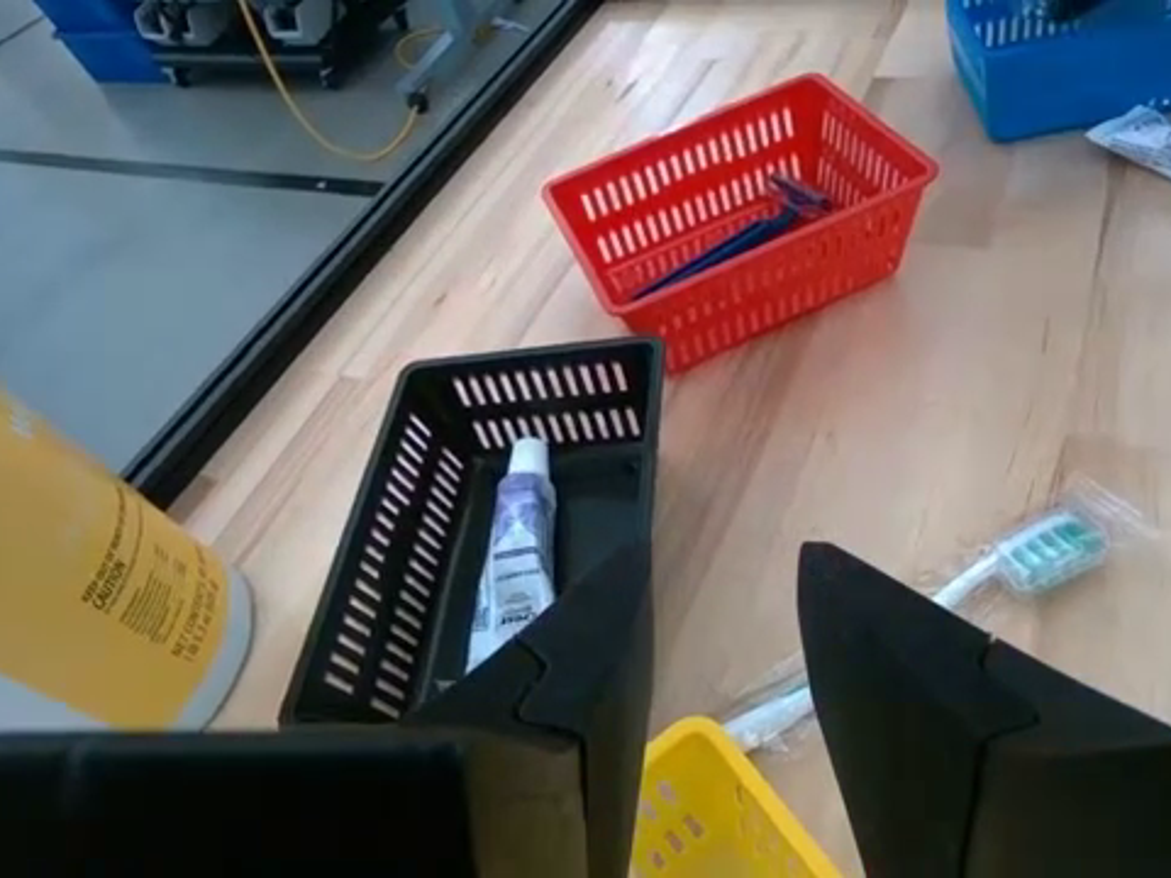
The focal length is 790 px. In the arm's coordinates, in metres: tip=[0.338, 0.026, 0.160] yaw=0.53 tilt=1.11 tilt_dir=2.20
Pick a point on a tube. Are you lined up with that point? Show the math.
Tube: at (520, 537)
Where the gripper would land, going straight down: (787, 830)
Offset right in the picture ≈ -0.091 m
Offset up in the picture ≈ 0.120 m
Picture right, in the arm's axes = (cos(yaw), sin(yaw)) = (cos(0.53), sin(0.53)) = (0.863, 0.506)
Picture up, in the arm's axes = (-sin(yaw), cos(yaw)) = (-0.506, 0.863)
Move = offset right × picture right + offset up × picture up = -0.091 × (0.863, 0.506) + 0.120 × (-0.506, 0.863) = (-0.139, 0.058) m
Goal = tip + move = (0.338, 0.026) + (-0.139, 0.058) = (0.199, 0.084) m
Length of the move = √((-0.139)² + 0.058²) = 0.151 m
Lined up (within 0.02 m)? 0.151 ≥ 0.02, so no
